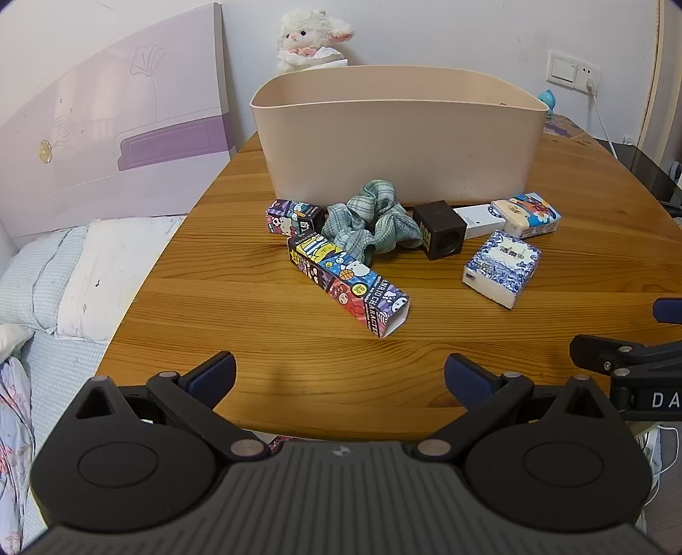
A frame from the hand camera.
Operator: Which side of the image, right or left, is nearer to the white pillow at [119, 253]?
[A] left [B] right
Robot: [A]
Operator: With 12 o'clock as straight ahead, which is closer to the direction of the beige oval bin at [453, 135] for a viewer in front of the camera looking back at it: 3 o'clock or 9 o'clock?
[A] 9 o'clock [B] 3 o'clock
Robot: [A]
